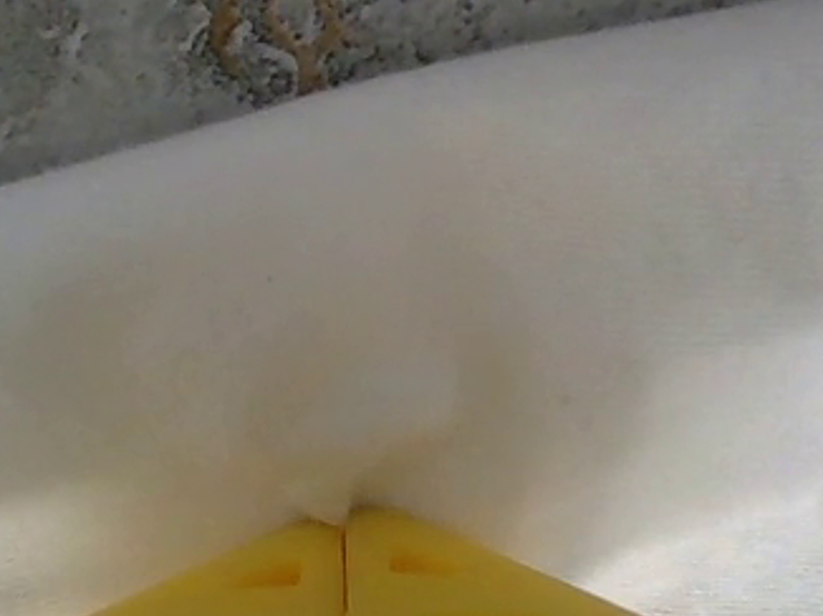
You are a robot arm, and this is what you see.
whats the distance to the white cloth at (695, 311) from the gripper fingers

About 4 cm.

